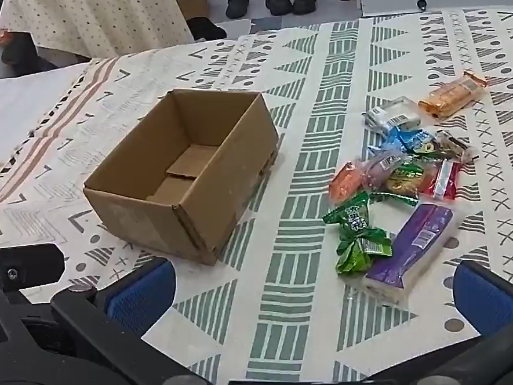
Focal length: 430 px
Q1. On a crowded shelf, which would be easier to squeeze into a gap, the cardboard box at <148, 180> or the purple packet at <392, 276>?
A) the purple packet B) the cardboard box
A1. A

Q2. When grasped by the same hand, would the purple packet at <392, 276> stick out further from the fingers than the cardboard box at <148, 180>?
A) no B) yes
A2. A

